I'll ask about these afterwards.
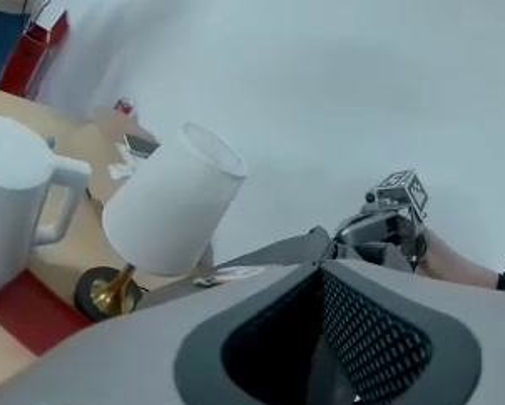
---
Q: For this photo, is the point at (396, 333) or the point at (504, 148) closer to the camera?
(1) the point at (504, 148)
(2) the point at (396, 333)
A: 2
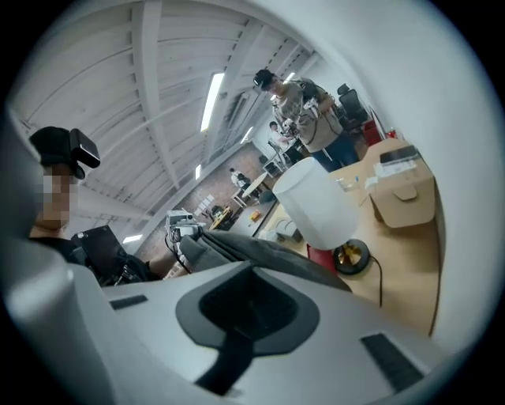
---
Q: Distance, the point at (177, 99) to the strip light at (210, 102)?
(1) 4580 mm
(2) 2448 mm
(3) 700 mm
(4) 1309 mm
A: 3
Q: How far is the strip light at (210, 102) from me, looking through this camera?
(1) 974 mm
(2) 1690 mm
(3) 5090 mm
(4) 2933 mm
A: 2
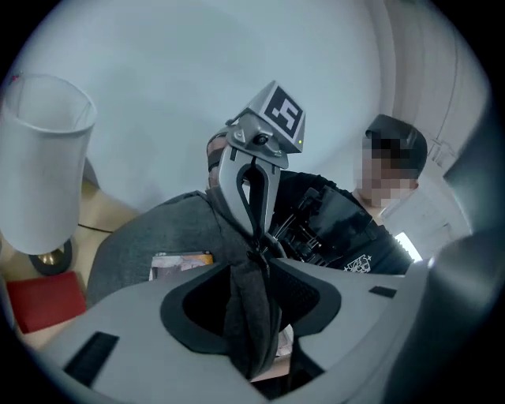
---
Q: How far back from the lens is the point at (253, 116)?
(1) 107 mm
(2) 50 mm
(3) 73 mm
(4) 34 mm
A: 1
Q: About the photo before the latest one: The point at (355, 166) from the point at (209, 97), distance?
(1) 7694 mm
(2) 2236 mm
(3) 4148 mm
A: 2
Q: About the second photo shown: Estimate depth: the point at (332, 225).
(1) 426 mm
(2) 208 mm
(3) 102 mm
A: 2
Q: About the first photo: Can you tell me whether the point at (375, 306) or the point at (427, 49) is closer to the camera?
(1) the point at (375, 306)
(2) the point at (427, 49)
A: 1
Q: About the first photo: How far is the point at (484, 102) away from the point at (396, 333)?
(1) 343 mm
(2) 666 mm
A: 2
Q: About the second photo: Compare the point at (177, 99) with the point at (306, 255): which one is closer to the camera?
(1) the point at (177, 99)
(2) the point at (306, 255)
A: 2
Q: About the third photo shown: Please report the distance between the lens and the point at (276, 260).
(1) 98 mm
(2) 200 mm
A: 1
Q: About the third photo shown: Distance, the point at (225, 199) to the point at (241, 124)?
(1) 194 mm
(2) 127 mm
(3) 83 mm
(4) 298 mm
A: 3
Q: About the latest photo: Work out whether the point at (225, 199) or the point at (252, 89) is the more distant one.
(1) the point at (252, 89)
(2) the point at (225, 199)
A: 1
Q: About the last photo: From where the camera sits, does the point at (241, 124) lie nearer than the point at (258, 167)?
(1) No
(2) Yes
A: 2
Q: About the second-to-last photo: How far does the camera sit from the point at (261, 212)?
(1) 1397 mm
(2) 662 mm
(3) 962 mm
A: 1
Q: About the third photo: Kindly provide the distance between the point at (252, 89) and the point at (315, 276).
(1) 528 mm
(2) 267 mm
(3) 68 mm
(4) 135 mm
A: 1
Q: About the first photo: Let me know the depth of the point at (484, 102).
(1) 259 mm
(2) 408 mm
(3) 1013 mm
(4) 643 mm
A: 2
